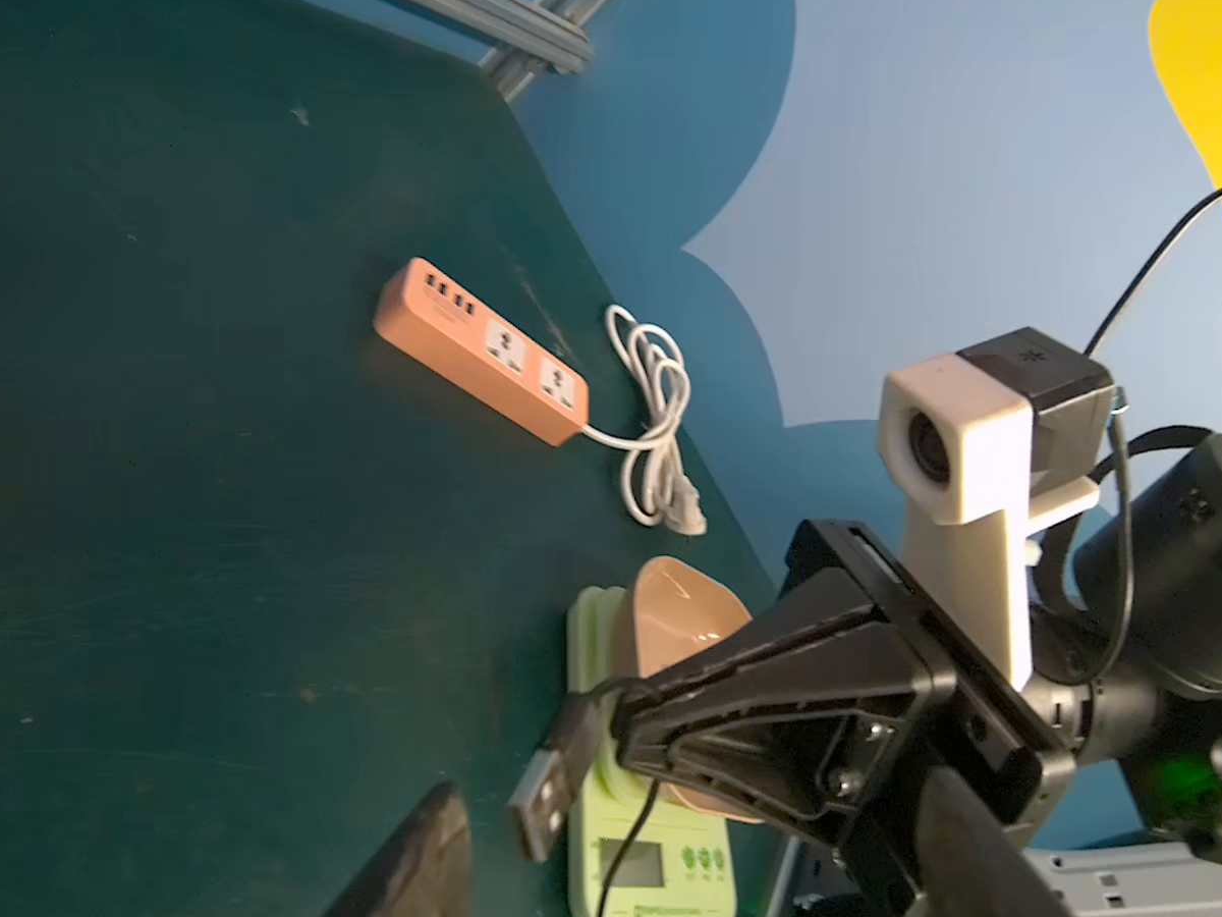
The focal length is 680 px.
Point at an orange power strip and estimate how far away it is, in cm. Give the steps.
Location: (433, 318)
Edge pixels: (387, 286), (581, 427)
Apparent size = sqrt((581 - 387)^2 + (427 - 286)^2) = 240 px
Actual size: about 15.3 cm
Depth = focal length * actual size / apparent size = 680 * 15.3 / 240 = 43.4 cm
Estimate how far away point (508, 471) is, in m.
0.459
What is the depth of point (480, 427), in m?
0.456
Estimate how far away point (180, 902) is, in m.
0.235
